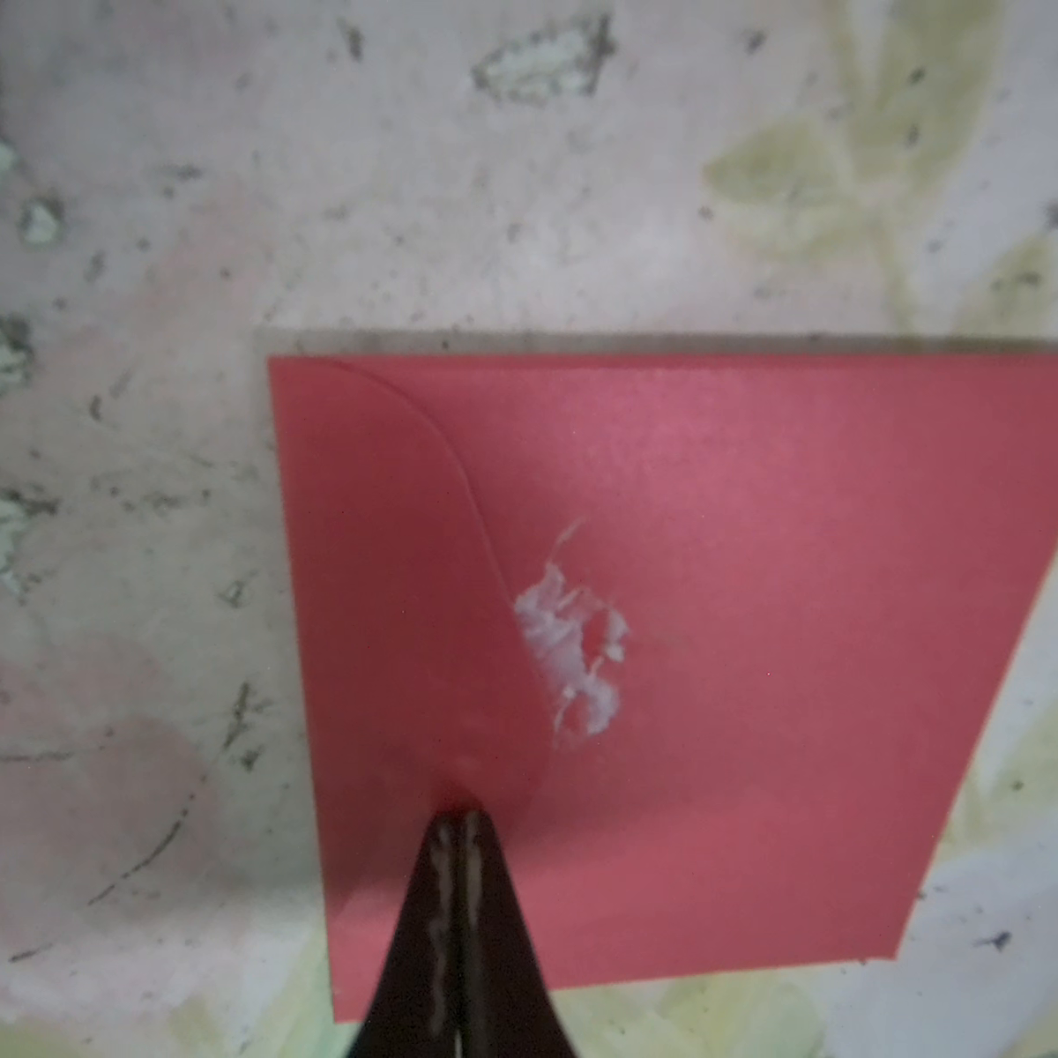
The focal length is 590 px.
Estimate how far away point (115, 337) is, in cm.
6.7
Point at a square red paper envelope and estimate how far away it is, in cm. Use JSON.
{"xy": [815, 567], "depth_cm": 8.4}
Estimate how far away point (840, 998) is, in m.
0.12
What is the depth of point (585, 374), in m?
0.07
